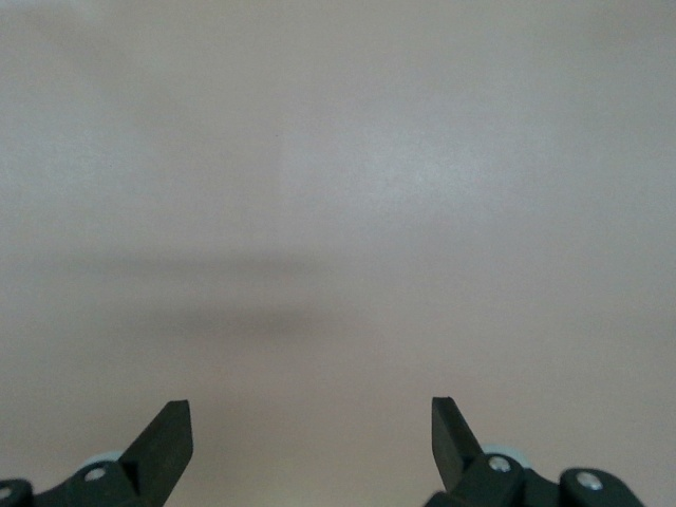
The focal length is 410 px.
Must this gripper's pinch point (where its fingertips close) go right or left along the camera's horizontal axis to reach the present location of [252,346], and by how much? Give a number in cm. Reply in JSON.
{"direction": "left", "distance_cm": 12.4}

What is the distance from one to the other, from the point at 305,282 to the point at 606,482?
0.53m

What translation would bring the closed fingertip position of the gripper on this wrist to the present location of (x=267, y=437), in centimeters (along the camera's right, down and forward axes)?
(-10.5, 23.1, 48.4)

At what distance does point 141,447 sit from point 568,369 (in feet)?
2.20

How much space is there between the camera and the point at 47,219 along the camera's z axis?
23.87 inches

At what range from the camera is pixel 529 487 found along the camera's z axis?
100mm

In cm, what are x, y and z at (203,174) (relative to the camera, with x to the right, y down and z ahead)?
(-20.0, -11.8, 59.6)

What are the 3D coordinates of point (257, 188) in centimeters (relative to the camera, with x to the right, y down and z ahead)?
(-12.2, -9.7, 59.8)

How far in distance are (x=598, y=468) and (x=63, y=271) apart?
2.933 feet

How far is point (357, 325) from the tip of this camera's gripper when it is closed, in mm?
464

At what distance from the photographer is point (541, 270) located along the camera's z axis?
61.1 cm

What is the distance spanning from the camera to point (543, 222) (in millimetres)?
601

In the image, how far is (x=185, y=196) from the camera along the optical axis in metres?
0.60

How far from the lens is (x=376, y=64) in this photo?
574 mm

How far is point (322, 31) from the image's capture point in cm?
56.9

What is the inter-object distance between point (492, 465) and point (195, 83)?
61.2cm

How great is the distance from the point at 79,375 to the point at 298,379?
34.5 cm

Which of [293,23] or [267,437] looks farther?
[267,437]

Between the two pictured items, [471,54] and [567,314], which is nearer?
[471,54]

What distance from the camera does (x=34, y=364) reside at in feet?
2.08

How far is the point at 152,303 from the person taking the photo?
622 millimetres

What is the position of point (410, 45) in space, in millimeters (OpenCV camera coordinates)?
(98, -294, 571)

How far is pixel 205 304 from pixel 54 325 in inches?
9.46

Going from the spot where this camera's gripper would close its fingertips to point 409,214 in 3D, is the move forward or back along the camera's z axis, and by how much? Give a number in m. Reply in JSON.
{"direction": "forward", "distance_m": 0.438}
